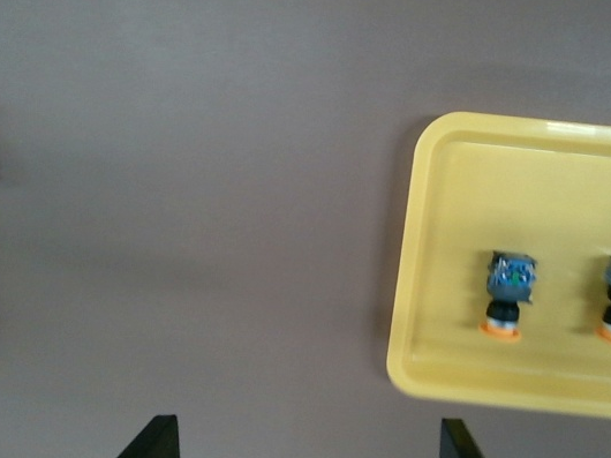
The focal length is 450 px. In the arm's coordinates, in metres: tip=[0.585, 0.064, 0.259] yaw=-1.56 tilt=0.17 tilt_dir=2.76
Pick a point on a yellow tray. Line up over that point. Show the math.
Yellow tray: pixel (564, 194)
Spot straight below the gripper: (347, 250)
Offset right in the picture ≈ 0.195 m
Offset up in the picture ≈ 0.054 m
Picture right, in the arm's axes = (cos(yaw), sin(yaw)) = (cos(-1.56), sin(-1.56)) = (0.011, -1.000)
Picture up, in the arm's axes = (-sin(yaw), cos(yaw)) = (1.000, 0.011)
Move = offset right · picture right + offset up · picture up = 0.195 · (0.011, -1.000) + 0.054 · (1.000, 0.011) = (0.056, -0.194) m
Target = tip + move = (0.585, 0.064) + (0.056, -0.194) = (0.641, -0.130) m
Length of the move = √(0.056² + (-0.194)²) = 0.202 m
Lined up before moving (within 0.02 m)? 0.202 ≥ 0.02, so no
